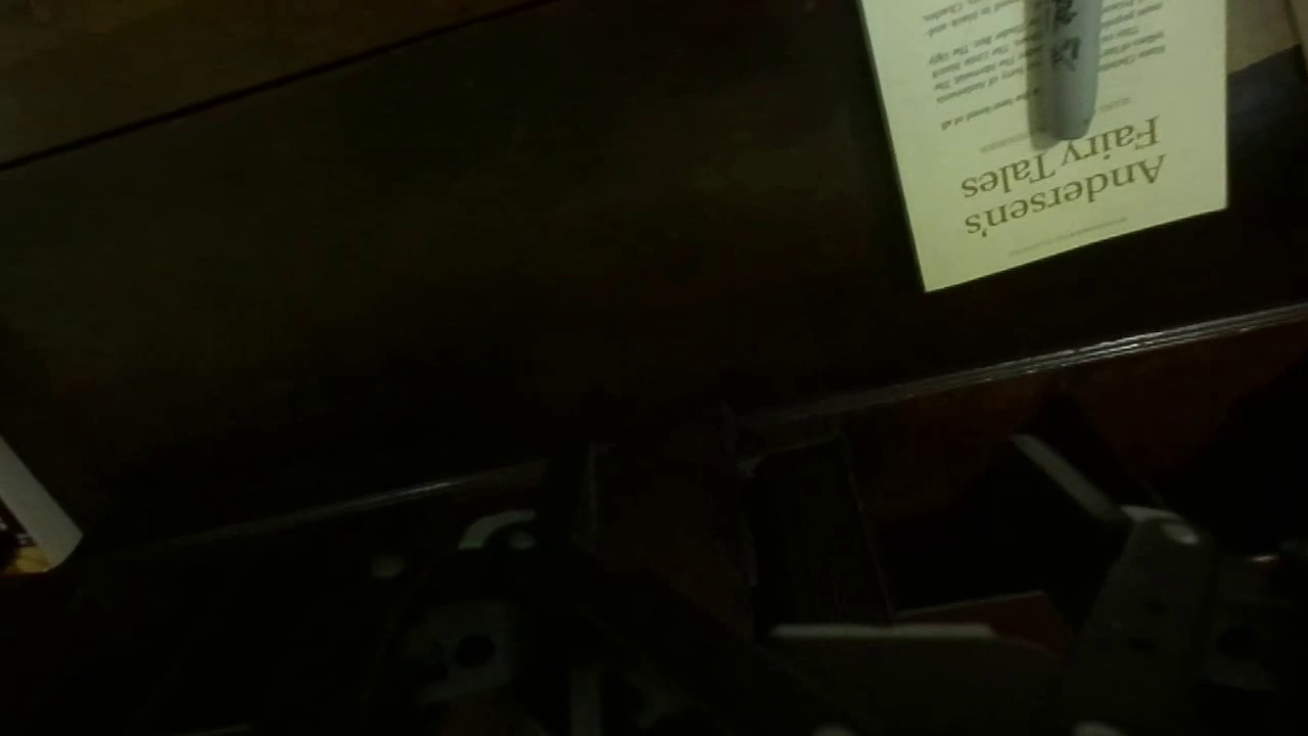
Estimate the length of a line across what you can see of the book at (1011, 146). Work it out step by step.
Physical size: about 13.6 cm
Opposite edges: (891, 146), (1227, 146)
Size in the image = 1227 - 891 = 336 px
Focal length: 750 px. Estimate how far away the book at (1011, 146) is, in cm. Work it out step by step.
Depth = focal length * physical size / size in the image = 750 * 13.6 / 336 = 30.4 cm
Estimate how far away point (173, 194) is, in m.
0.360
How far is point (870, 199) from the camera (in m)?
0.354
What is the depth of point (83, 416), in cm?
43.1
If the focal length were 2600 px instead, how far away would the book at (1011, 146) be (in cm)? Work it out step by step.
Depth = focal length * physical size / size in the image = 2600 * 13.6 / 336 = 105.2 cm
